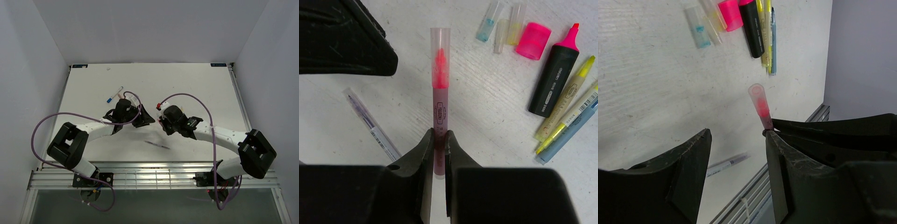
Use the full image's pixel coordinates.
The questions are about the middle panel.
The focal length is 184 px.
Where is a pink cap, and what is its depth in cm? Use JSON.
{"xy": [532, 41], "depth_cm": 18.3}
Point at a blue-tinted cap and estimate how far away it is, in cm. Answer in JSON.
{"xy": [487, 22], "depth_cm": 19.4}
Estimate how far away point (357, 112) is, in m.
0.213
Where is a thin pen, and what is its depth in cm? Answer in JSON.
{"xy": [369, 126], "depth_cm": 21.6}
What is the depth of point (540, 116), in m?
0.209
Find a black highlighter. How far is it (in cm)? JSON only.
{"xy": [551, 84], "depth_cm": 19.0}
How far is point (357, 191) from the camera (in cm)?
3.2
